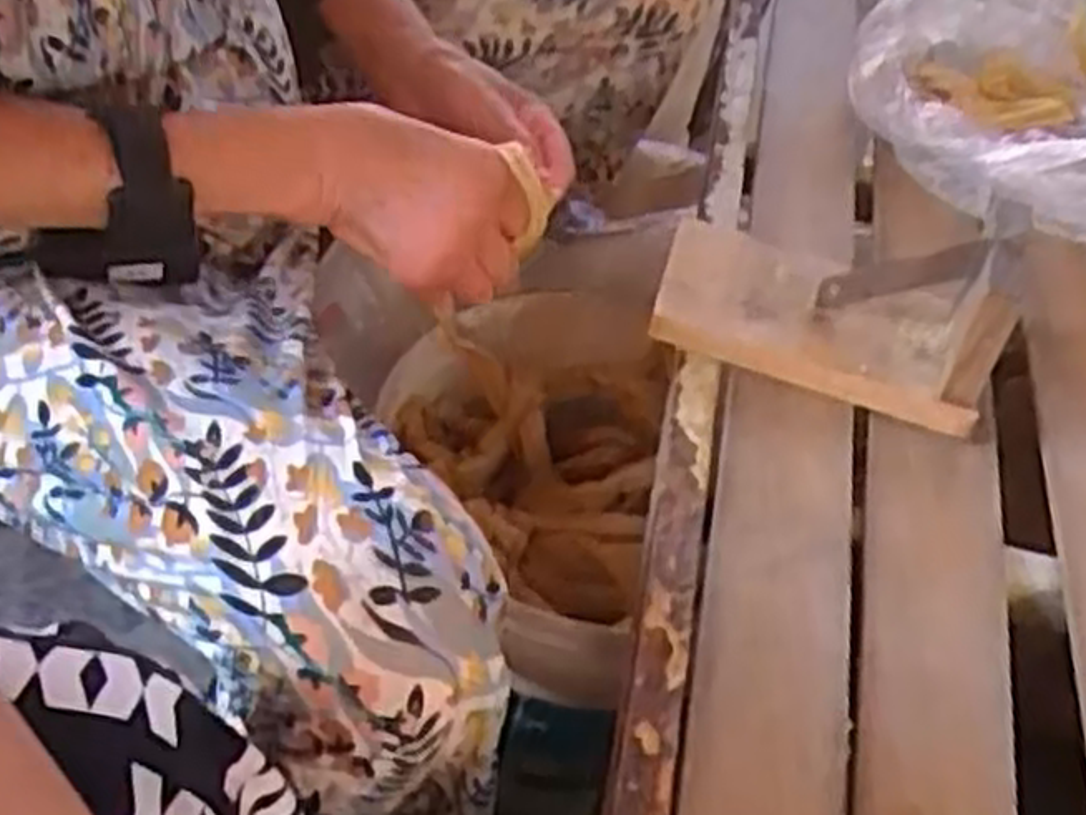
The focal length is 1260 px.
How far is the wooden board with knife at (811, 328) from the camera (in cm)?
61.4
